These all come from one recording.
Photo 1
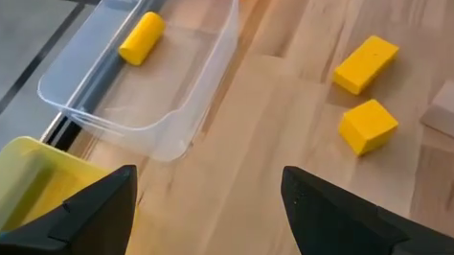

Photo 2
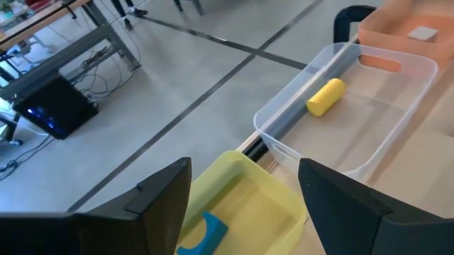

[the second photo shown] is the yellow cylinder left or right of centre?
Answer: right
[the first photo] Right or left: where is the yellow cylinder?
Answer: left
